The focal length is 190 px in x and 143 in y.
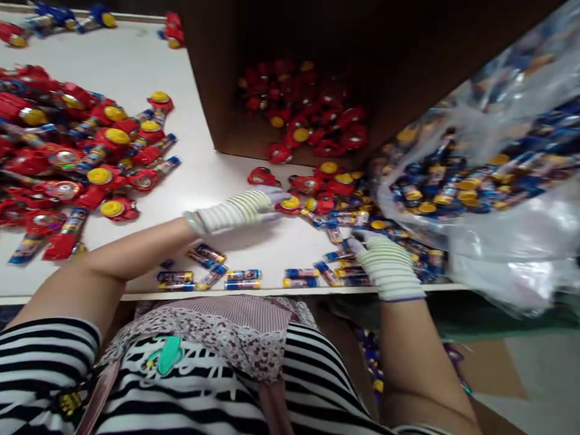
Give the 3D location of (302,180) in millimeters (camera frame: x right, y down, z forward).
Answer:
(24, -116, 466)

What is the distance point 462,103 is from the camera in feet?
1.19

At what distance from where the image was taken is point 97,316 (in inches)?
7.23

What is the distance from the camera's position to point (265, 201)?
317mm

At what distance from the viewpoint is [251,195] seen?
32.0cm

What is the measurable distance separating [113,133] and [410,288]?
0.63m

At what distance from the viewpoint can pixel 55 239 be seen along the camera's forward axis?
0.877ft

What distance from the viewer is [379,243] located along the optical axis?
1.180 feet

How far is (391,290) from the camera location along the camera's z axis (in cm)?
31.8

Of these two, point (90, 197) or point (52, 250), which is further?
point (90, 197)

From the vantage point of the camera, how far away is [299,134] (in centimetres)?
46.8

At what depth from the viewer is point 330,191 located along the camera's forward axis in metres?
0.47

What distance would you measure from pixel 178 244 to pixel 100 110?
0.46 m

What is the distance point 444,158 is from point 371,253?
0.896 feet

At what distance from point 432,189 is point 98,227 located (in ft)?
2.23

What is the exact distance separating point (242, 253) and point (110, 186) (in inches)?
12.96

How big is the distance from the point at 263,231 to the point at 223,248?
10.4 cm

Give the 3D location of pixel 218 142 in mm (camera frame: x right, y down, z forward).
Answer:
(-174, -244, 435)

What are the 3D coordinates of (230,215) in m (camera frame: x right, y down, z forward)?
(-0.099, -0.004, 0.299)
